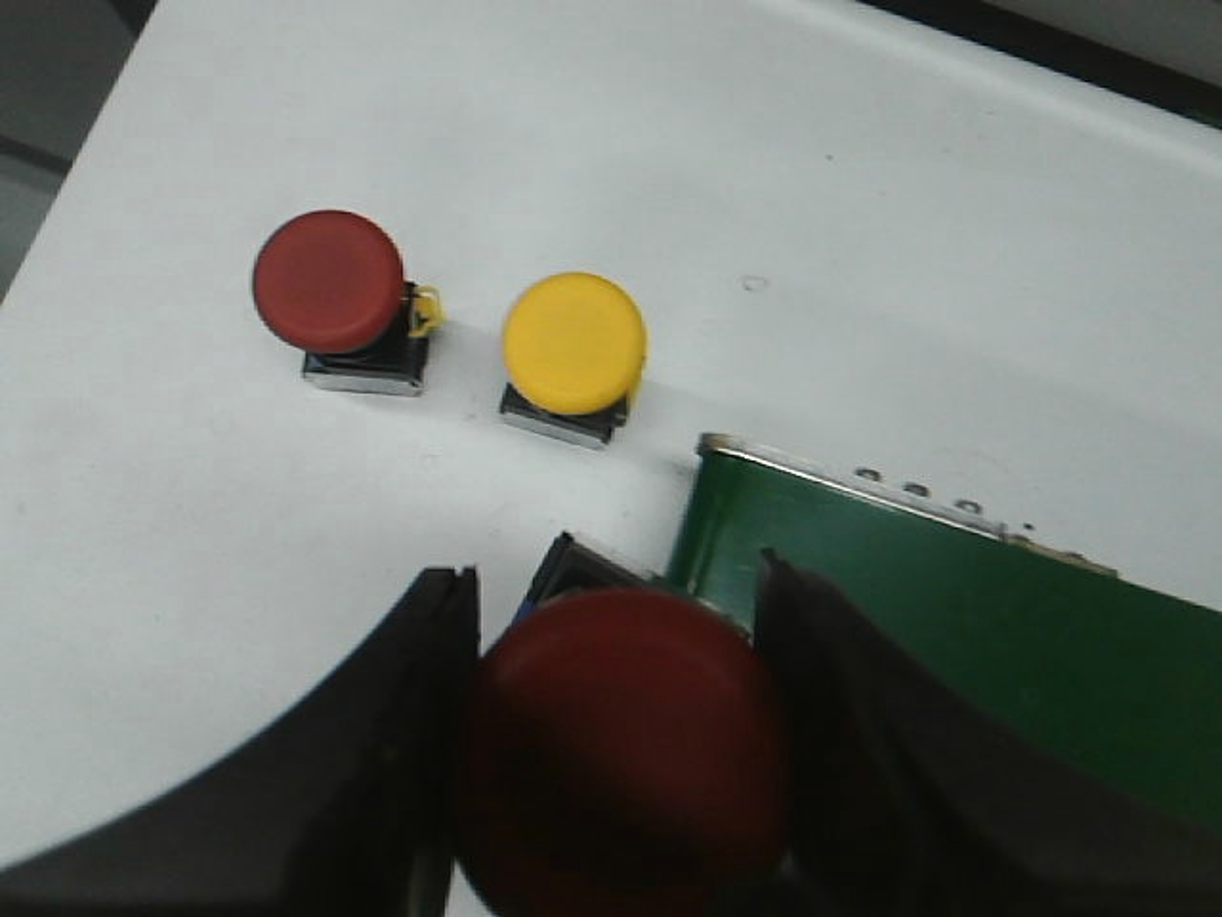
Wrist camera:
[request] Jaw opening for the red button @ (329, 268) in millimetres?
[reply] 37 millimetres
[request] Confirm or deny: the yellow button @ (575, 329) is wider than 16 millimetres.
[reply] yes
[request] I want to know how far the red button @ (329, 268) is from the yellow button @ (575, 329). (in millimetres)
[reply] 65 millimetres
